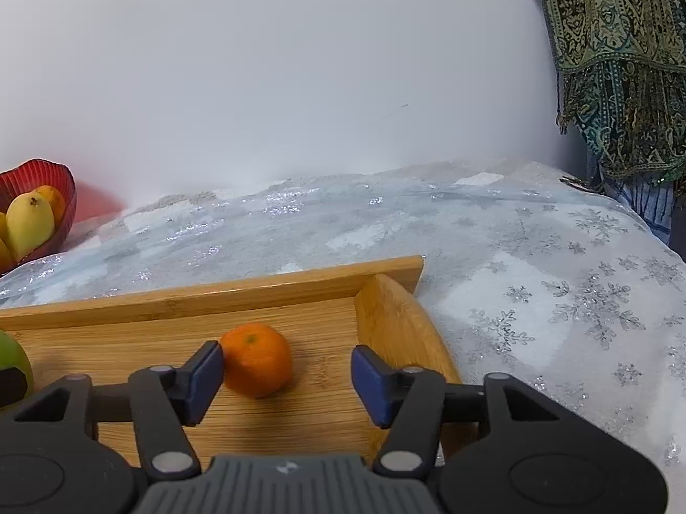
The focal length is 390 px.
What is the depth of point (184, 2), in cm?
43.6
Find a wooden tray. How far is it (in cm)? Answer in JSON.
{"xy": [338, 308], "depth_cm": 22.7}
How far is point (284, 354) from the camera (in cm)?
18.0
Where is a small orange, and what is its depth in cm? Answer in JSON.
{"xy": [256, 353], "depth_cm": 17.4}
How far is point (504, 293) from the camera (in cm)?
22.1
